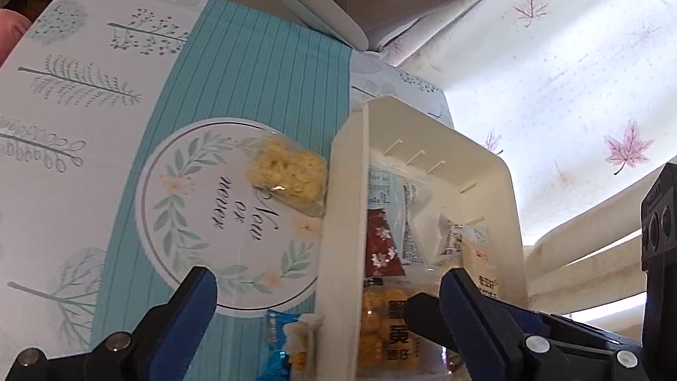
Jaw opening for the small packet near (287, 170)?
around 7.7 cm
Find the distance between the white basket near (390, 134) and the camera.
around 41.8 cm
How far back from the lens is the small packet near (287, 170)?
around 33.6 cm
